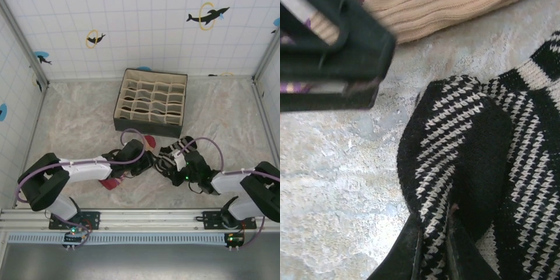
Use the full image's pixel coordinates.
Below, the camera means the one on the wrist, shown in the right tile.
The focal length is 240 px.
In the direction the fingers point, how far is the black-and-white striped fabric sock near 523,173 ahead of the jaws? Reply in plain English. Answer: That'd be 0.6 centimeters.
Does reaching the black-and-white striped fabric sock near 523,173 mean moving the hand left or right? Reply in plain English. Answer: Right for the black-and-white striped fabric sock near 523,173.
